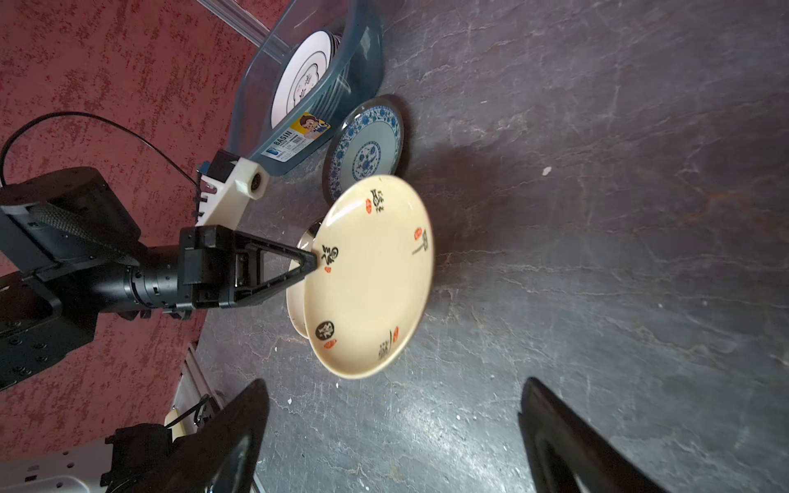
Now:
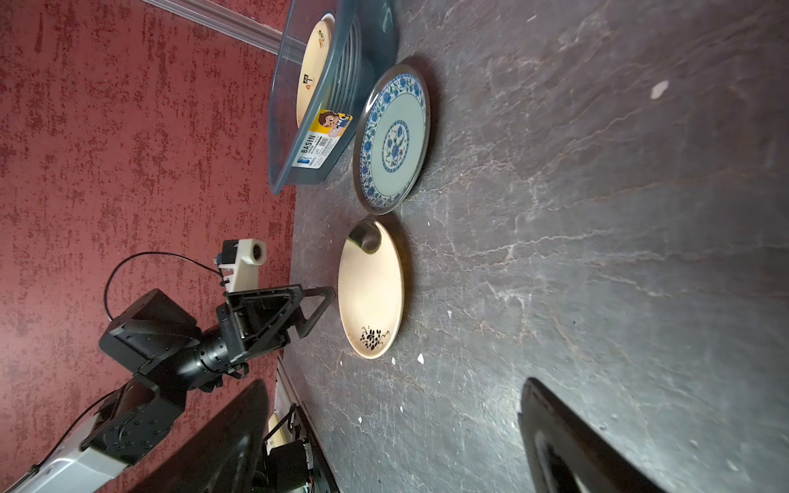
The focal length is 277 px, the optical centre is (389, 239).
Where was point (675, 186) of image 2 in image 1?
[547, 228]
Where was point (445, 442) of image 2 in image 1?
[375, 408]
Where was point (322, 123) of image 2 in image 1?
[302, 124]
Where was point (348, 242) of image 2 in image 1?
[306, 236]
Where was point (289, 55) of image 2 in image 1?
[272, 52]
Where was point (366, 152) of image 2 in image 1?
[337, 159]
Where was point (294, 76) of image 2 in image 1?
[272, 71]
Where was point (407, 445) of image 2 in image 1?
[338, 416]
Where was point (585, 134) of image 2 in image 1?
[505, 187]
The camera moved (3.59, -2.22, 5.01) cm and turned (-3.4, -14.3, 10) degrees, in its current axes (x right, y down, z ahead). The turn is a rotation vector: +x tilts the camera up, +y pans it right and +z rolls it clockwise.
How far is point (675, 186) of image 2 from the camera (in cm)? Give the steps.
Match in image 1: (547, 228)
Lens distortion: small
Corrected for the turn = (547, 228) rotated by (3.4, 14.3, -10) degrees = (651, 167)
Disparity in x = 651 − 675 = -24 px
Pixels from centre = 651 − 389 = 262 px
Depth = (focal length × move right − pixels from centre × move ahead) ÷ disparity = (277 × 3.59 − 262 × 5.01) ÷ (-24) = (994.43 − 1312.62) ÷ (-24) = -318.19 ÷ (-24) = 13.3 cm
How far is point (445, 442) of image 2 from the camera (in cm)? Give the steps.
Match in image 1: (375, 408)
Lens distortion: small, but non-square pixels can throw off triangulation
Estimated depth ≈ 23.4 cm
